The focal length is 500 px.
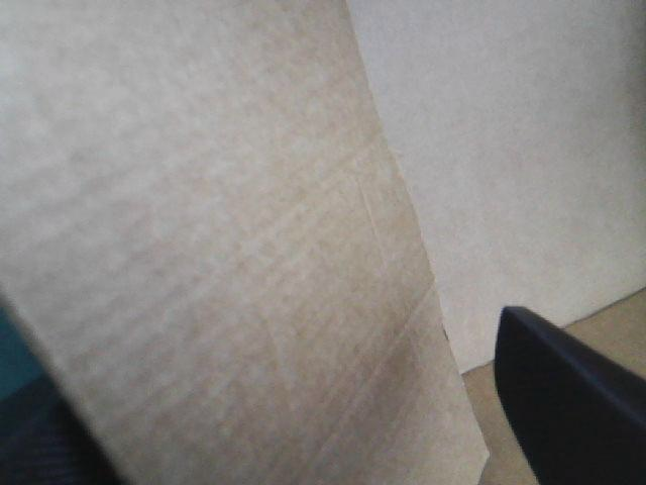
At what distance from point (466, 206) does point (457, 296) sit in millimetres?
39

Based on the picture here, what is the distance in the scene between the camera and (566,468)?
9.1 centimetres

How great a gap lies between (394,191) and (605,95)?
0.099 metres

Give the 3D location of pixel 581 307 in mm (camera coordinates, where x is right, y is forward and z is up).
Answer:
(115, 222, -40)

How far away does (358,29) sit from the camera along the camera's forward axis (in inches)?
6.80

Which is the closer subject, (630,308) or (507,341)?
(507,341)

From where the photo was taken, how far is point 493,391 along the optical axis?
0.221 meters

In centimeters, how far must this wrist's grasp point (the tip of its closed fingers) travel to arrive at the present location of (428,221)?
9.4

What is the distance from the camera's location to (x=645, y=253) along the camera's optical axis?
21.9cm

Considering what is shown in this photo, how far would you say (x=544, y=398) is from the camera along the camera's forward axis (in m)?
0.098

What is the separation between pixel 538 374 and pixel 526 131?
0.121 meters

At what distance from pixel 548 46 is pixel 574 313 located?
0.115m

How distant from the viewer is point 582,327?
0.223 meters

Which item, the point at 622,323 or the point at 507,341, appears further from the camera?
the point at 622,323

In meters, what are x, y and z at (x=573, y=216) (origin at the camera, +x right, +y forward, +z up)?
(0.106, 0.210, 0.000)

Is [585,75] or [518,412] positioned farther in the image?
[585,75]

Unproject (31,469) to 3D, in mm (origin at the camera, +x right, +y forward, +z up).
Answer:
(-42, 73, -37)

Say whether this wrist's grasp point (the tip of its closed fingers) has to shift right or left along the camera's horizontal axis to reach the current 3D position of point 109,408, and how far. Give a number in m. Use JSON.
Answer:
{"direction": "left", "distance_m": 0.032}

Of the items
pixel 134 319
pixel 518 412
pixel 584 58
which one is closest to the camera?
pixel 134 319

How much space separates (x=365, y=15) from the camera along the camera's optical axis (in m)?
0.172

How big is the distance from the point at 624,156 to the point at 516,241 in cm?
5.6

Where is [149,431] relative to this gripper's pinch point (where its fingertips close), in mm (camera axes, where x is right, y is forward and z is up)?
(-28, -41, -2)

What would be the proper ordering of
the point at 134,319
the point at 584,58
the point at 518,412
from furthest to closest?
the point at 584,58, the point at 518,412, the point at 134,319

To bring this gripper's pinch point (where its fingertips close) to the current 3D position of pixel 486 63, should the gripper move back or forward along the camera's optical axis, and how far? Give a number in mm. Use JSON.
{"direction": "forward", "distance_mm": 64}

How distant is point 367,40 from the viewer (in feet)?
0.572

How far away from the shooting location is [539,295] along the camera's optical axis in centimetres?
21.7
